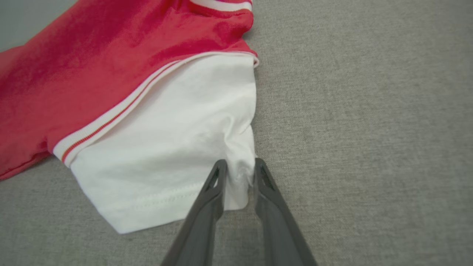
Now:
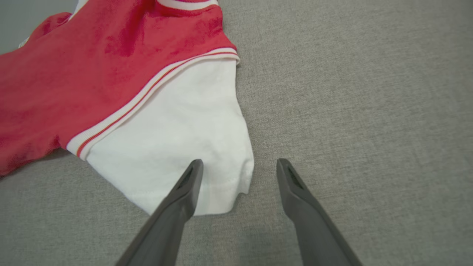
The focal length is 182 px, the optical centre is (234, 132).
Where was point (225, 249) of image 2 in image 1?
out of view
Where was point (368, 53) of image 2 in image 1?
out of view
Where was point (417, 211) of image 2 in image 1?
out of view
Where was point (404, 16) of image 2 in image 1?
out of view
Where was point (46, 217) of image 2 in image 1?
out of view
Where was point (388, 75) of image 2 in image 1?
out of view
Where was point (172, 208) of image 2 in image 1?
on the gripper
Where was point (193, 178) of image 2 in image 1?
on the gripper
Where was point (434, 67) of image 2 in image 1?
out of view
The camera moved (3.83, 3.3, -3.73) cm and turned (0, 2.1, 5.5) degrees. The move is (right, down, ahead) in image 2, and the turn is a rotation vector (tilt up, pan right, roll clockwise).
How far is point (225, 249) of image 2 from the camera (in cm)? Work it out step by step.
In image 1: out of view, so can't triangulate
Depth ≈ 10.1 cm
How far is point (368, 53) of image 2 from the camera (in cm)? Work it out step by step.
In image 1: out of view, so can't triangulate
Depth ≈ 13.5 cm
